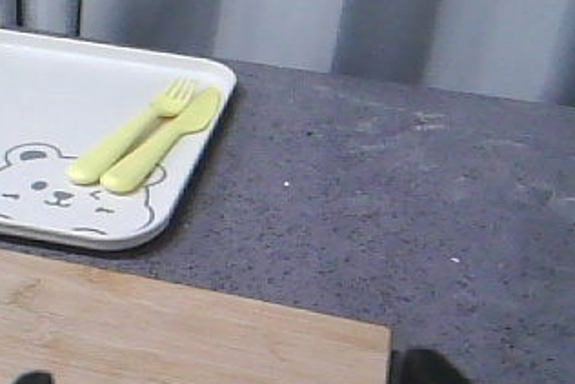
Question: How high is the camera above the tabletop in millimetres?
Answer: 279 mm.

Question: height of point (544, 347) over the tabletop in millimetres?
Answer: 0 mm.

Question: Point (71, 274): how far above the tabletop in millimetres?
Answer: 17 mm.

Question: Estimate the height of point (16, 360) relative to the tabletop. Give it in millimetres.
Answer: 17 mm.

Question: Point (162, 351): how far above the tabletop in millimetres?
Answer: 18 mm.

